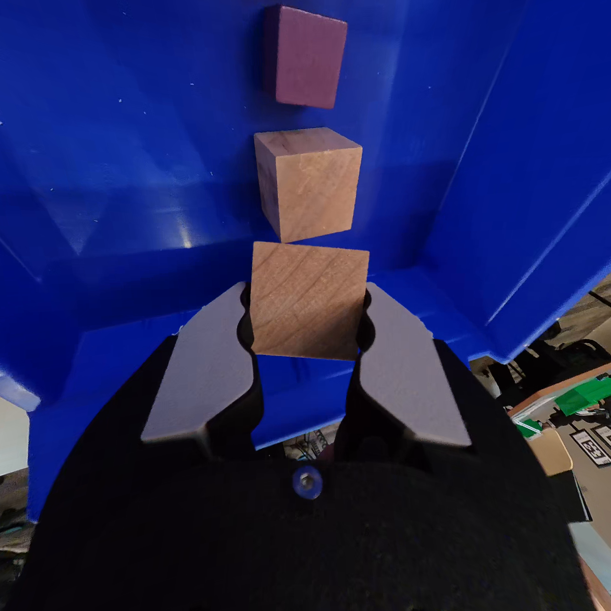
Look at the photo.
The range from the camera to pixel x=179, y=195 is 5.2 inches.
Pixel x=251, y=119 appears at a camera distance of 4.7 inches.
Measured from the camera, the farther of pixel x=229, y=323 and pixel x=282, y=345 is pixel x=282, y=345.
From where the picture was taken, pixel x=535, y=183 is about 5.4 inches away.
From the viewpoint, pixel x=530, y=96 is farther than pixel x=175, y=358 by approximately 2.0 inches.
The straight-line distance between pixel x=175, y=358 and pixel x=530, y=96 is 8.0 inches.
